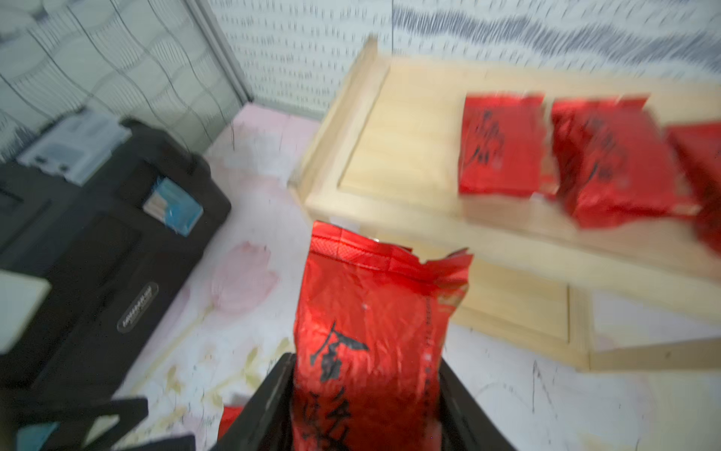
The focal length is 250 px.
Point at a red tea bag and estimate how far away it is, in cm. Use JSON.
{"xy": [376, 304], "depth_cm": 7.6}
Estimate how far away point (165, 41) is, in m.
0.463
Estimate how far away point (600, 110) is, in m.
0.163
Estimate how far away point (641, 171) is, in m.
0.137
